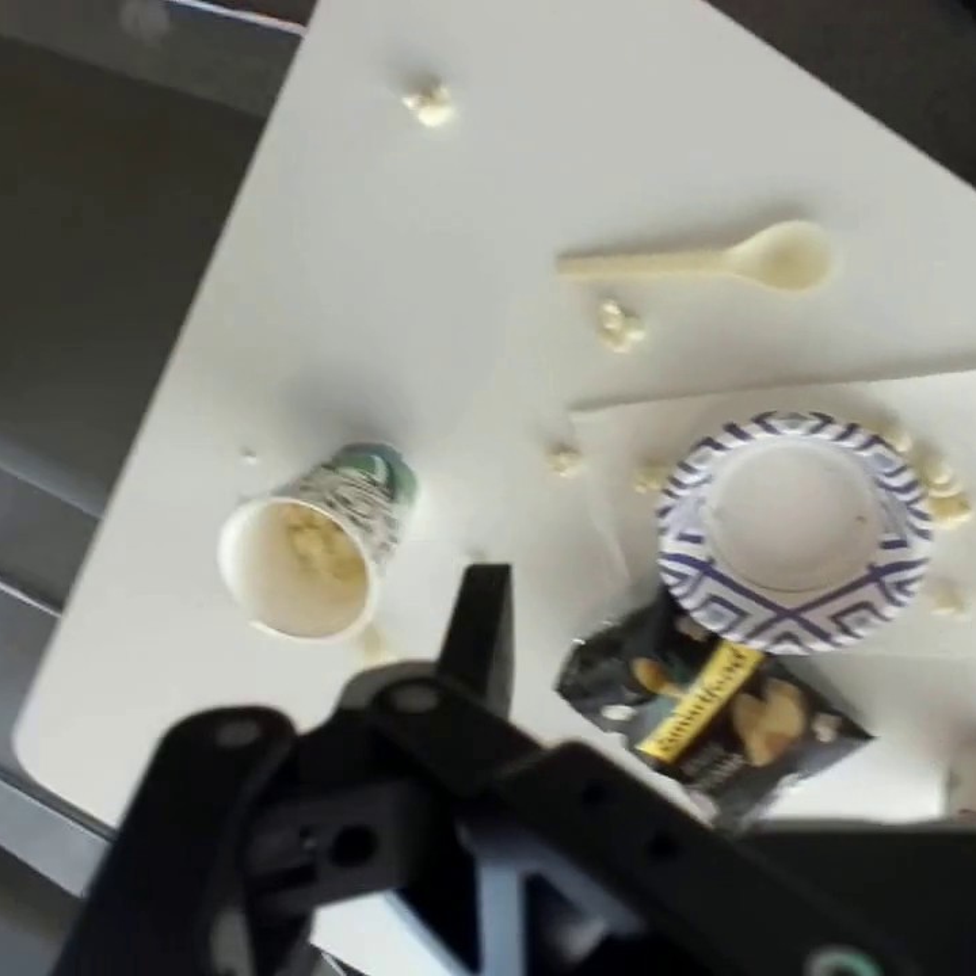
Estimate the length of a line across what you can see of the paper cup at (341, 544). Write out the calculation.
Physical span ≈ 11.3 cm
Edges: (237, 603), (411, 506)
Span in pixels = √((411 - 237)² + (603 - 506)²) = 199 px
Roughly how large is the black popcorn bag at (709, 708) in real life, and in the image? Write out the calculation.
Physical span ≈ 14.9 cm
Edges: (610, 626), (797, 781)
Span in pixels = √((797 - 610)² + (781 - 626)²) = 243 px
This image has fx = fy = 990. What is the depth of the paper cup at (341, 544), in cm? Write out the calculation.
Distance from the camera = focal length × physical span / span in pixels = 990 × 11.3 / 199 = 56.2 cm
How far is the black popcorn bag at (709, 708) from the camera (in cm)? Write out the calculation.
Distance from the camera = focal length × physical span / span in pixels = 990 × 14.9 / 243 = 60.7 cm
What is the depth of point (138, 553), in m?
0.715
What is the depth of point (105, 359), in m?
1.034
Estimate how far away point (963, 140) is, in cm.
119.2
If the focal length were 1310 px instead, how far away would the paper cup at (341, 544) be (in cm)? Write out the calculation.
Distance from the camera = focal length × physical span / span in pixels = 1310 × 11.3 / 199 = 74.4 cm
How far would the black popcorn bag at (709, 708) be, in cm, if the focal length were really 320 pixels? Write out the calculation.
Distance from the camera = focal length × physical span / span in pixels = 320 × 14.9 / 243 = 19.6 cm
